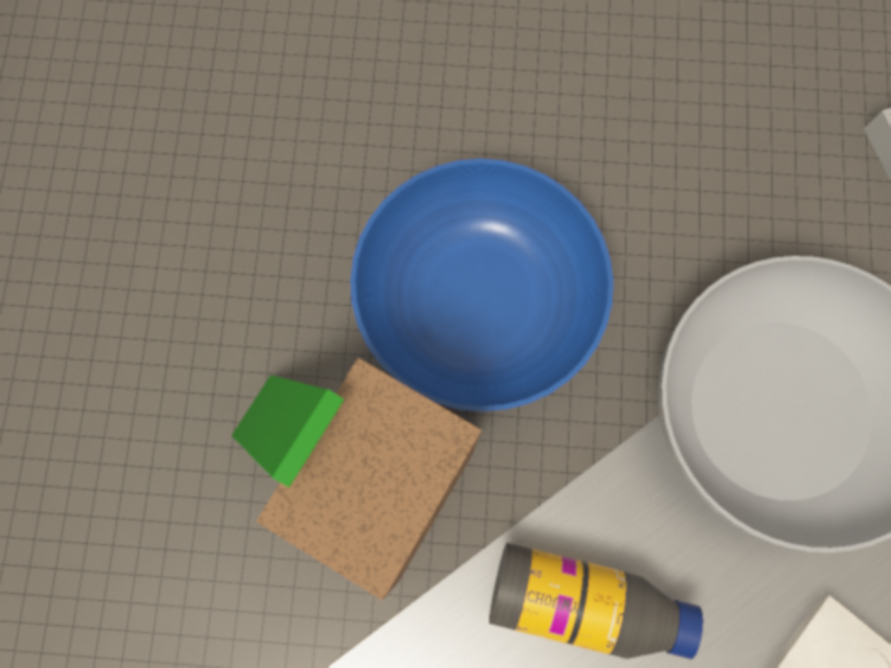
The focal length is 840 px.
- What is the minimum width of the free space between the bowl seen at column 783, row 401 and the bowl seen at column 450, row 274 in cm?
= 4
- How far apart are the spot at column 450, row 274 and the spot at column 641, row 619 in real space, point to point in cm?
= 24
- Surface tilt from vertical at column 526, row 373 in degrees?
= 48
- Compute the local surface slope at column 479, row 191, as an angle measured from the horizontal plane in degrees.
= 48
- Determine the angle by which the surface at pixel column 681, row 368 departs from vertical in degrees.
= 50
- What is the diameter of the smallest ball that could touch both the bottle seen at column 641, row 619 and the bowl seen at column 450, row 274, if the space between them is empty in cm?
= 8
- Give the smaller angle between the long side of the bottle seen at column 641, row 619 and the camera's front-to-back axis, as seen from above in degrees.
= 76
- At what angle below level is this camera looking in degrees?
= 77
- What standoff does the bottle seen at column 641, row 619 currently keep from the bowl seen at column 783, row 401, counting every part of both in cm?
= 5
